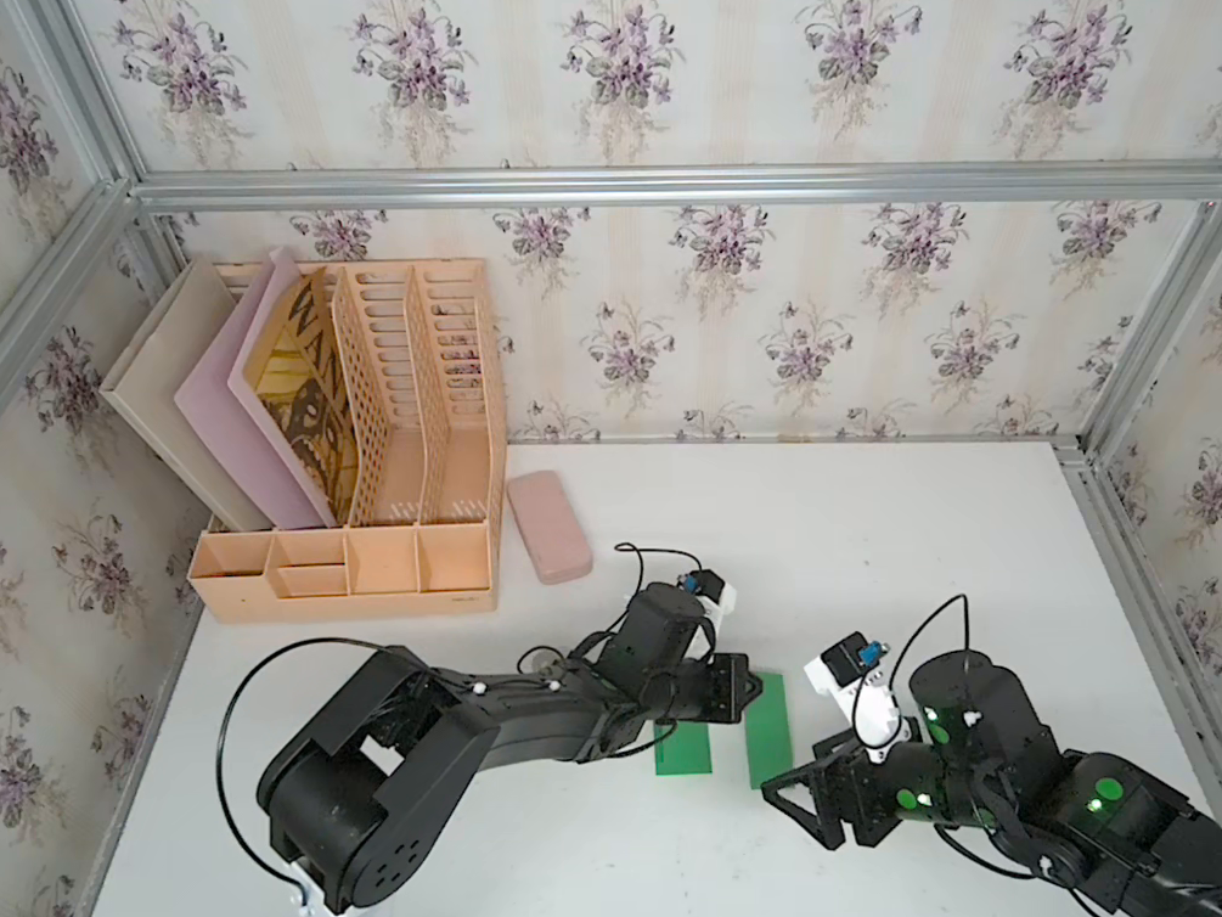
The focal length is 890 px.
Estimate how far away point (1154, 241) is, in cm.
104.9
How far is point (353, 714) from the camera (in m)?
0.53
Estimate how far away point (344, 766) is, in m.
0.52
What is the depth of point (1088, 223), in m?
1.04
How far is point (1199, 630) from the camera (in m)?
1.08
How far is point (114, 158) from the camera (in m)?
0.91
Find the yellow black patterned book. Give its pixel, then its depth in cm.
(298, 372), 100.0 cm
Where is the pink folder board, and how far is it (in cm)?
(219, 384), 86.9 cm
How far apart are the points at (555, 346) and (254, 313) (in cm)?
37.1
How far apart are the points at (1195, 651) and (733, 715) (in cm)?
64.5
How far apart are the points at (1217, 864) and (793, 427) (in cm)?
83.6
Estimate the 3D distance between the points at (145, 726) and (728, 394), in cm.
82.1
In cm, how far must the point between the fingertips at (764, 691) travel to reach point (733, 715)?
11.2
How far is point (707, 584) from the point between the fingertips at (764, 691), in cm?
13.8
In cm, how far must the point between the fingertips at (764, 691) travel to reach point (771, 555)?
22.4
